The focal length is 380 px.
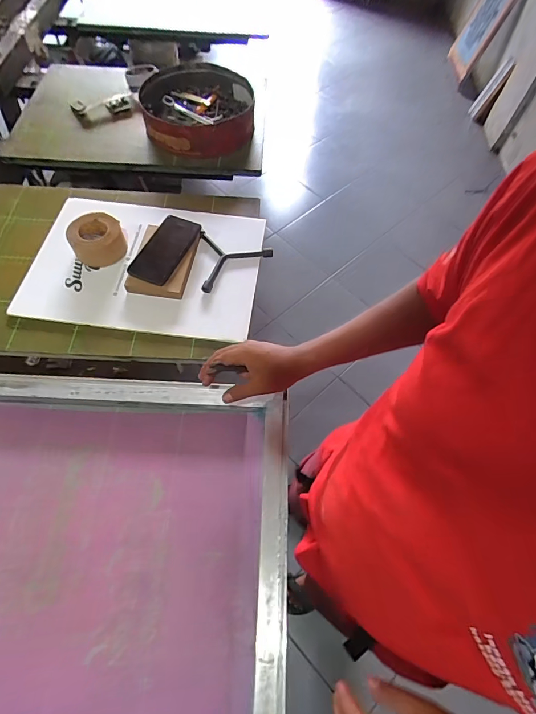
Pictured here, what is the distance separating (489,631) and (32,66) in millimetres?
1581

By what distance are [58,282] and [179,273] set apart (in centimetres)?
22.3

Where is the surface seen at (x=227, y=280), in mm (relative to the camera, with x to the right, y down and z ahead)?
(-75, -143, 702)

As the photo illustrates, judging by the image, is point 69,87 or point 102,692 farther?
point 69,87

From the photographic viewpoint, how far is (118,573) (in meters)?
0.487

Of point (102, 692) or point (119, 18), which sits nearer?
point (102, 692)

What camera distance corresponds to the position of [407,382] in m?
0.320

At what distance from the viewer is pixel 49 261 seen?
0.713 m

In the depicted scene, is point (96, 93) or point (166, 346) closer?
point (166, 346)

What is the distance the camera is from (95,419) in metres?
0.569

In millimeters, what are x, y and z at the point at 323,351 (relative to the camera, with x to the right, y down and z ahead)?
(74, -8, 510)

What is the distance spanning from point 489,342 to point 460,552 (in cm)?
14.3

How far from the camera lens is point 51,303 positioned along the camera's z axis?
0.663m

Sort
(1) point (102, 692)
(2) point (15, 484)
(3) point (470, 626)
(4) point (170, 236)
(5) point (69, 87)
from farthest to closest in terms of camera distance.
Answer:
(5) point (69, 87), (4) point (170, 236), (2) point (15, 484), (1) point (102, 692), (3) point (470, 626)

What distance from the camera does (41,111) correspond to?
92.3 centimetres

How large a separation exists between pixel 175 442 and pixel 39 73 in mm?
1265

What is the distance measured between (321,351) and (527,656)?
352mm

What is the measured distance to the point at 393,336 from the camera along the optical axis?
505 mm

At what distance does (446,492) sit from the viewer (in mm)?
263

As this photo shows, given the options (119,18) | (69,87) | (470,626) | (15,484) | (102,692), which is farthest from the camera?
(119,18)

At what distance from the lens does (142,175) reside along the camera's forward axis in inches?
35.66

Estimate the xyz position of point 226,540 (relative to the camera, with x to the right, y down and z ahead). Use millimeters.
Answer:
(-56, 247, 507)

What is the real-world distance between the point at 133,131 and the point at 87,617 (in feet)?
3.217
